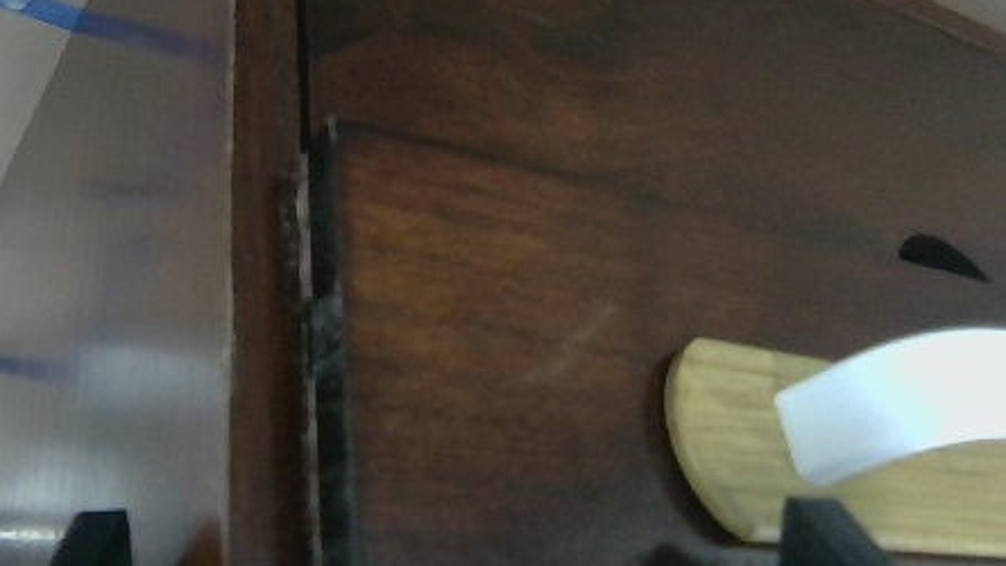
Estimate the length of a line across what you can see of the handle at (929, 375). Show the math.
Physical span ≈ 1.8 cm
Opposite edges: (923, 332), (940, 449)
Apparent span = √((940 − 923)² + (449 − 332)²) = 118 px
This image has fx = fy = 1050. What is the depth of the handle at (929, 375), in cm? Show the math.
Distance from the camera = focal length × physical span ÷ apparent span = 1050 × 1.8 ÷ 118 = 16.0 cm
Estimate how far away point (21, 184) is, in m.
0.320
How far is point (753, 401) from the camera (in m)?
0.171
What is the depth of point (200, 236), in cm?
15.3
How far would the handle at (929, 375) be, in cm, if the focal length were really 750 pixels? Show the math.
Distance from the camera = focal length × physical span ÷ apparent span = 750 × 1.8 ÷ 118 = 11.4 cm
